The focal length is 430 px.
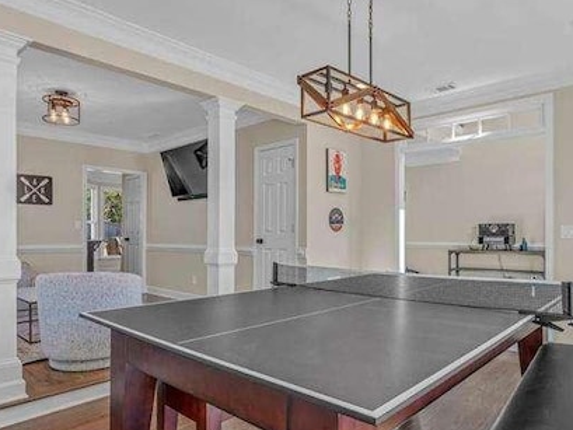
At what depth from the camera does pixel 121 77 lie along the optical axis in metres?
4.27

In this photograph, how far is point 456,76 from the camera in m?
4.12

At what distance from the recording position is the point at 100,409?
9.10ft

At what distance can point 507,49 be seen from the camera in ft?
11.6

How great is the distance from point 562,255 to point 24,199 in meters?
6.53

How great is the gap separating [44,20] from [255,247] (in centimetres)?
335

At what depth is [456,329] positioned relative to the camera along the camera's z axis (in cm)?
159

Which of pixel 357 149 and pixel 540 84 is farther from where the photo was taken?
pixel 357 149

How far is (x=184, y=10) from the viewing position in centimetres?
298

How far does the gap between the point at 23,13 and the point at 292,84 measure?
2.35 meters

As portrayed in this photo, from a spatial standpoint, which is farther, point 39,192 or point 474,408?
point 39,192

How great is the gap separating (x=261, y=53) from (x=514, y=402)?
3.13 m

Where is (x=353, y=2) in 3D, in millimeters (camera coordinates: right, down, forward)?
(433, -1358, 2823)

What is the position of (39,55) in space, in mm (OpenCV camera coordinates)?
(-2072, -1336, 3738)

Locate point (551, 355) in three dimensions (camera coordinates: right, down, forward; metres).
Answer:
(1.24, 0.66, 1.97)

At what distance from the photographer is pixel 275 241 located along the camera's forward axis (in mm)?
5244

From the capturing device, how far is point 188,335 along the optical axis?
1526 millimetres

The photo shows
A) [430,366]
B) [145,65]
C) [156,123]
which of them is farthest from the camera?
[156,123]

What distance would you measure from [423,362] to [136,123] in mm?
5687

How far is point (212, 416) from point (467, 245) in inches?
215

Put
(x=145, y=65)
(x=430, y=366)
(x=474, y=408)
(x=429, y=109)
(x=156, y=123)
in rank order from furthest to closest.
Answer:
(x=156, y=123) > (x=429, y=109) > (x=145, y=65) > (x=474, y=408) > (x=430, y=366)

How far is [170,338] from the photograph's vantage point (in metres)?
1.48

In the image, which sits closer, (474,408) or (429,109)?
(474,408)
